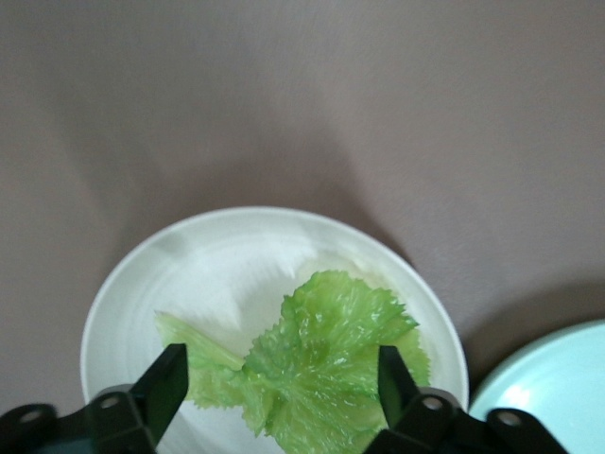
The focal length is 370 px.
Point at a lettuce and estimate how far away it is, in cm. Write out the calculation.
Location: (303, 385)
Endpoints: (193, 400), (418, 341)
Apparent span = √((418 - 193)² + (400 - 341)²) = 233 px
Real span ≈ 14.5 cm
Depth = focal length · real span / apparent span = 370 · 14.5 / 233 = 23.0 cm
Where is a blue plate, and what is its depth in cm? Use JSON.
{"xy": [553, 378], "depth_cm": 21.7}
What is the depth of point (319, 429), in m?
0.228
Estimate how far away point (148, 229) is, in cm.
22.7
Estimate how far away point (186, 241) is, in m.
0.203
